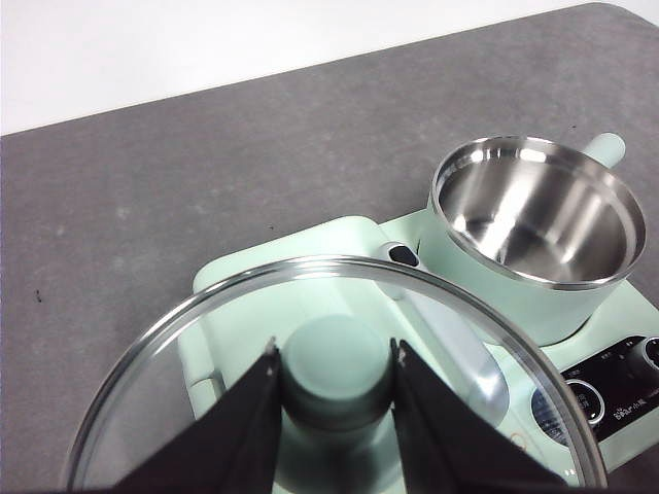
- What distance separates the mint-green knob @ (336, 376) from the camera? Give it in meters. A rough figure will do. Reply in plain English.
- Along the camera's viewing axis, the mint-green knob @ (336, 376) is 0.11m out.
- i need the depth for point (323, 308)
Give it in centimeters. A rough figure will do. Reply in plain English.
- In camera coordinates, point (323, 308) has a depth of 33cm.
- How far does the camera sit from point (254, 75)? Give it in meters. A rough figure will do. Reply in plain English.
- The depth of point (254, 75) is 0.70m.
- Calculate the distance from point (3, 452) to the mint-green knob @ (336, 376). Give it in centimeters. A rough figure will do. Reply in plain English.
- Point (3, 452) and the mint-green knob @ (336, 376) sit about 38cm from each other.
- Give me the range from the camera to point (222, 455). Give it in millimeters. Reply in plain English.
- The distance from the camera to point (222, 455) is 74mm.
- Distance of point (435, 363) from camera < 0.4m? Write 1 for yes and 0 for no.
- 1
